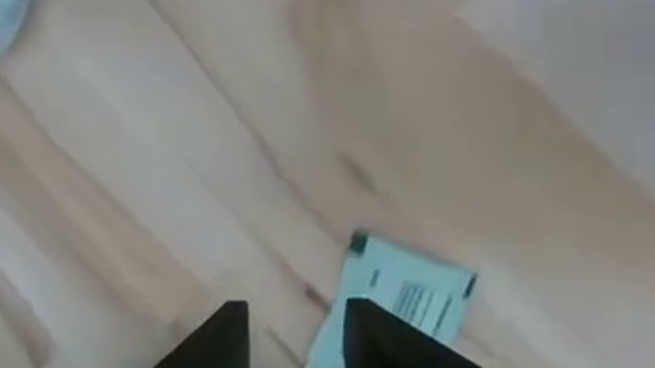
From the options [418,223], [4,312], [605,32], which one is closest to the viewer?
[605,32]

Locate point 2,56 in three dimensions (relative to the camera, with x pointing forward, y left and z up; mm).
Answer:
(199, 113, 44)

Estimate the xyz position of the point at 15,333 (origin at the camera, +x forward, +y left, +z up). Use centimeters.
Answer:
(22.3, 12.4, -5.9)

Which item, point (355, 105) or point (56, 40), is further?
point (56, 40)

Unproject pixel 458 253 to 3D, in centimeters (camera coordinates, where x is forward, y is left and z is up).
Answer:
(15.9, -3.3, -1.8)

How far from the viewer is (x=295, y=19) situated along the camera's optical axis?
162 mm

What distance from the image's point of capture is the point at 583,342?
0.152 meters

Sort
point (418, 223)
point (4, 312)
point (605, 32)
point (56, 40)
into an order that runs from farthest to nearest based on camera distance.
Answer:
1. point (4, 312)
2. point (56, 40)
3. point (418, 223)
4. point (605, 32)

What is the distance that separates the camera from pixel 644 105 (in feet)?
0.459

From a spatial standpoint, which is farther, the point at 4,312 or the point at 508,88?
the point at 4,312

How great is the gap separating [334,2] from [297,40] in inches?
0.53

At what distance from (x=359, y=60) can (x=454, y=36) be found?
0.078 feet

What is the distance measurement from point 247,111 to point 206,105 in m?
0.014

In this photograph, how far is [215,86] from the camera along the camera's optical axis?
0.570 feet

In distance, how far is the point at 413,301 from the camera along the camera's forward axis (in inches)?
6.37

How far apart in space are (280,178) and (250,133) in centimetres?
1.5

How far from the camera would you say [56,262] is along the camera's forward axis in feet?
0.683

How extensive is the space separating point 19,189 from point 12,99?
0.106 ft

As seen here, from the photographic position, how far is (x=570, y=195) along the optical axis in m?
0.148

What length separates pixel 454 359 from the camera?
8.1 cm

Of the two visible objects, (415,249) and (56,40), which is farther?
(56,40)

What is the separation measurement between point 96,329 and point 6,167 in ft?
0.224

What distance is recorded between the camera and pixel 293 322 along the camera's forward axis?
0.586 ft
